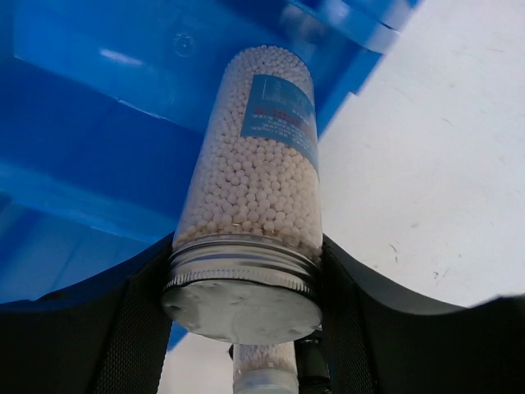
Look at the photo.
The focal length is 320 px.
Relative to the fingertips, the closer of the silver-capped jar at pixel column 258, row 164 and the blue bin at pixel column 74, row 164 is the silver-capped jar.
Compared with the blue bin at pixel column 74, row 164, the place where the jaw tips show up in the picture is lower.
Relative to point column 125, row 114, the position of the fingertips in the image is lower.
